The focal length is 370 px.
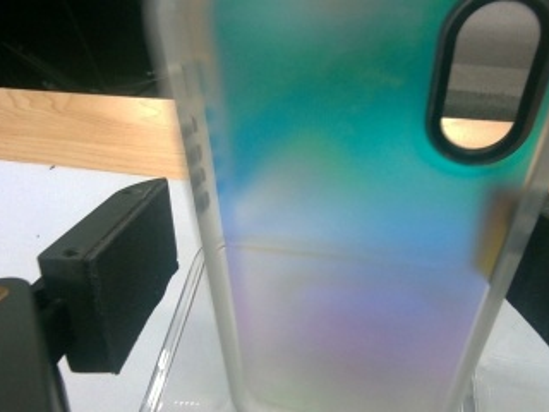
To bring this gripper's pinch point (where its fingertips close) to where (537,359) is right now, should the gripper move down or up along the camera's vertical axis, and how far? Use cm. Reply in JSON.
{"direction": "down", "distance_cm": 6.0}

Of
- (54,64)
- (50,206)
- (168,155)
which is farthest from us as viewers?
(54,64)

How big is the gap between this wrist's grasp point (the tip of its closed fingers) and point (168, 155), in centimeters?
19.9

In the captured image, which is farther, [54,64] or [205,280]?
[54,64]

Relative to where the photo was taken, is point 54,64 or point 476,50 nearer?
point 54,64

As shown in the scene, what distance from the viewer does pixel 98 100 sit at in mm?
341

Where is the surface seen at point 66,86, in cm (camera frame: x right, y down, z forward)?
(-72.8, -41.8, 134.7)

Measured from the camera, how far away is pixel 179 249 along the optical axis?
0.205m

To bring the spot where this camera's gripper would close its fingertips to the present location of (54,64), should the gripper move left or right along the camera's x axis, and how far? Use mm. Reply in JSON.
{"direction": "left", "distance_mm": 751}

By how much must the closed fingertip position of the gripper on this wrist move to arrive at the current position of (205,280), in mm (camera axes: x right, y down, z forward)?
(-50, 31, 77)

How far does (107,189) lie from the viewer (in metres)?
0.237

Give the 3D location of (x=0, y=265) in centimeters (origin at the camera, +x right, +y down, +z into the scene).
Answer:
(-14.8, 3.2, 21.1)

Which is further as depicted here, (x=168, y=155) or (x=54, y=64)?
(x=54, y=64)

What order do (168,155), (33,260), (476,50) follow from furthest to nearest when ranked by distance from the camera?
(476,50) → (168,155) → (33,260)

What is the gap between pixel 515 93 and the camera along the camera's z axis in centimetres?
126.3

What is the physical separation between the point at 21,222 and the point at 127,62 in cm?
131.4

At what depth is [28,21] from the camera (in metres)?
1.182

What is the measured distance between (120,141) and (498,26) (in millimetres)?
1794

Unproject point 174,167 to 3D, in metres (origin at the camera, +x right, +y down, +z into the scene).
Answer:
(-0.071, -0.028, 0.273)

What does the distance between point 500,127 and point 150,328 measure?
25.3cm

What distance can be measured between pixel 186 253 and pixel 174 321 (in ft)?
0.126

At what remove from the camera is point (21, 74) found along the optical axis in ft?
4.194

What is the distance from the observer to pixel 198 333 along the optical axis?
0.563 feet

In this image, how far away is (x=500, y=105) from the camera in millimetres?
1239

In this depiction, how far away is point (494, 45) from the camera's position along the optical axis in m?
1.454

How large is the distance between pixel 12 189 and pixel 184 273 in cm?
14.0
